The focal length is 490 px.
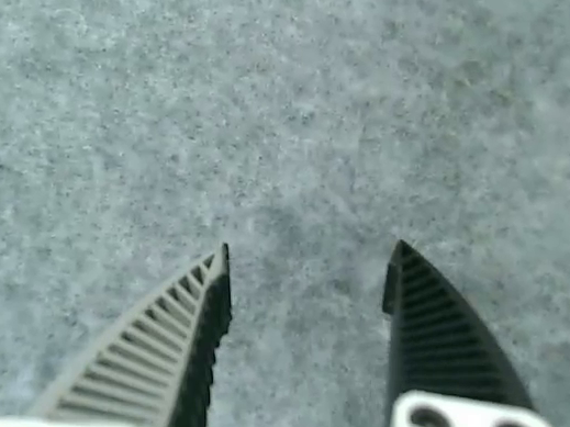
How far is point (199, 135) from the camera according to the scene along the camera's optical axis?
0.504 ft

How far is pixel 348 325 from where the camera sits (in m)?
0.153

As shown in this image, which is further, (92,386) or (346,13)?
(346,13)

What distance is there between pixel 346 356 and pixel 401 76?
3.54 inches

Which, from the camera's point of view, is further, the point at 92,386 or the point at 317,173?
the point at 317,173

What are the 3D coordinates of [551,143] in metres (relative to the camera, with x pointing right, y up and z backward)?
(0.087, 0.023, -0.163)

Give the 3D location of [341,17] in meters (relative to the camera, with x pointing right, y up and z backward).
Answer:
(0.018, 0.062, -0.157)

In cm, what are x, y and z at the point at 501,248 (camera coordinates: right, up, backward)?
(6.9, -1.1, -16.0)

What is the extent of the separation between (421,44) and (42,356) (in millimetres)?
153

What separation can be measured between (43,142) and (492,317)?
0.150m

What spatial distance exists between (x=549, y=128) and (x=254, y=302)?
111 millimetres

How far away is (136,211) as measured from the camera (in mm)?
152

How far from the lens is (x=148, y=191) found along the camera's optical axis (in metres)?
0.152

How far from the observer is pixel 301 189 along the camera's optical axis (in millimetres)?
155

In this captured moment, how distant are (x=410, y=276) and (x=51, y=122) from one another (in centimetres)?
11.4

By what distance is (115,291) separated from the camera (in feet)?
0.499

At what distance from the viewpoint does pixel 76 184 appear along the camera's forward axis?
0.497 feet

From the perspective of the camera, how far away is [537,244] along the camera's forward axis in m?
0.161

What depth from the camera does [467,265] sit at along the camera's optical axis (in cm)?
15.8

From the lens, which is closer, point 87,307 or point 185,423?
point 185,423

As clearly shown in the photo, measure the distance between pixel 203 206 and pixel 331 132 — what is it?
47mm
